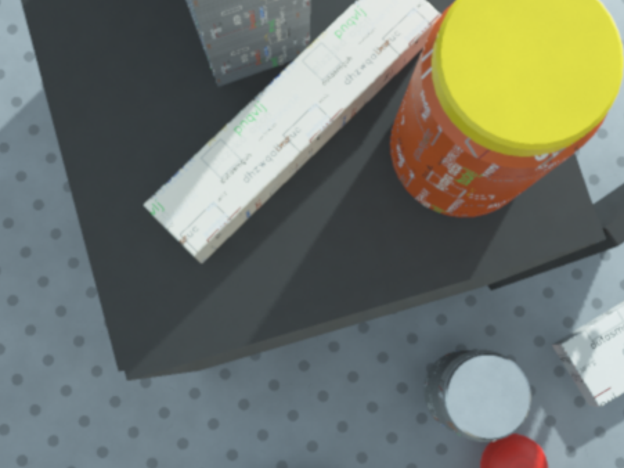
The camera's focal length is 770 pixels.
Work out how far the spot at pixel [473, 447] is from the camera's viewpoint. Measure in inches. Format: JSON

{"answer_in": 29.7}

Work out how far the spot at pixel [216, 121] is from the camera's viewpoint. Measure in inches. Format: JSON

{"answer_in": 18.7}

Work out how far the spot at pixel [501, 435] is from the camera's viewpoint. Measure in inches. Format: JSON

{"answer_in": 25.7}

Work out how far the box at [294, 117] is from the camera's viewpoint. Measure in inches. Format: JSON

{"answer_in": 17.3}

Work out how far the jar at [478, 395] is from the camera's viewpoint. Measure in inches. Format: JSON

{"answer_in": 25.9}

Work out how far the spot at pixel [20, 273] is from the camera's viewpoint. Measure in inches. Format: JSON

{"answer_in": 30.5}

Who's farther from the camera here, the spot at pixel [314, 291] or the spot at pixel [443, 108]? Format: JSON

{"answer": "spot at pixel [314, 291]"}

